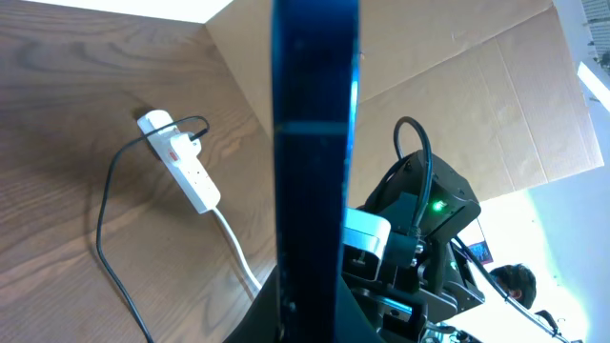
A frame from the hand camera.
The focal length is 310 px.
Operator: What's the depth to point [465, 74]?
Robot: 75.4 centimetres
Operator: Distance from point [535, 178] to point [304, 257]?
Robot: 94.5 centimetres
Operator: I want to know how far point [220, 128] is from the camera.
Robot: 77.0 centimetres
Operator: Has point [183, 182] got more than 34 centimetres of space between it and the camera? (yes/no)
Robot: Yes
